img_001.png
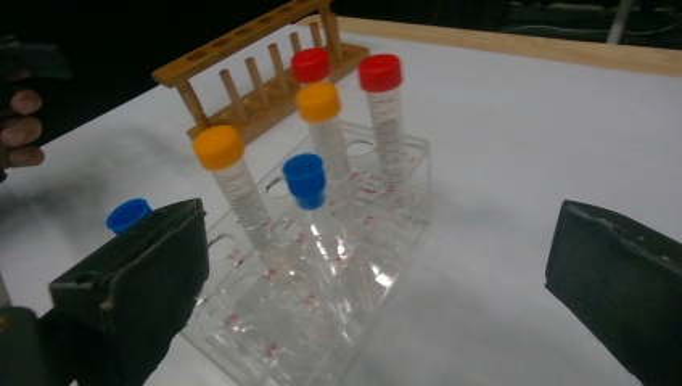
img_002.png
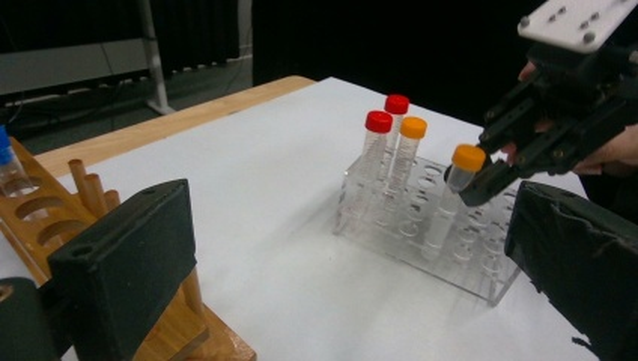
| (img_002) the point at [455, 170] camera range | 24 cm |
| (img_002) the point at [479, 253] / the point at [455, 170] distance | 7 cm |
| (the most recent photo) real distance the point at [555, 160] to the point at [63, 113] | 213 cm |
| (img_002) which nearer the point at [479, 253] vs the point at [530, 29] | The point at [530, 29] |
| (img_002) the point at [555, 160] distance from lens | 22 cm |
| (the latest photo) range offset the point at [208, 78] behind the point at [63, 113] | 63 cm |
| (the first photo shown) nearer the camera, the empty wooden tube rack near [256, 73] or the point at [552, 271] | The point at [552, 271] |
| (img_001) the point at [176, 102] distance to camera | 48 cm |
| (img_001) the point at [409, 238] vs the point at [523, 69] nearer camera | The point at [409, 238] |
